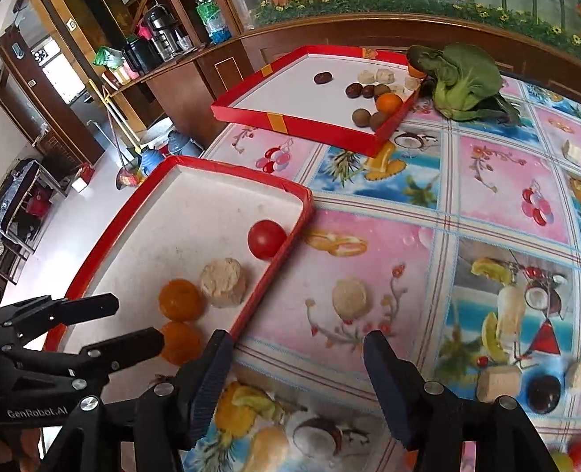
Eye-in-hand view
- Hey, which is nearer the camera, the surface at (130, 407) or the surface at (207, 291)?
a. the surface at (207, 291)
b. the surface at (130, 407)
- b. the surface at (130, 407)
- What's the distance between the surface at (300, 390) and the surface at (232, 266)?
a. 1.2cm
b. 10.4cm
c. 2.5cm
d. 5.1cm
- b. 10.4cm
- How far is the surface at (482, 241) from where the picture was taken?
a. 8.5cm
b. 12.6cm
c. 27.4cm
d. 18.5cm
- d. 18.5cm
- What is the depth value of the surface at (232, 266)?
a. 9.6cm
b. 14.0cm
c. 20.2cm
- c. 20.2cm
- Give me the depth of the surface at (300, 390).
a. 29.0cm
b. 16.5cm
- b. 16.5cm
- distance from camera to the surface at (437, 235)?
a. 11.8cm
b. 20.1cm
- b. 20.1cm
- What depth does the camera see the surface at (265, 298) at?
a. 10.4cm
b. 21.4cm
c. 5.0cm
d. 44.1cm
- b. 21.4cm
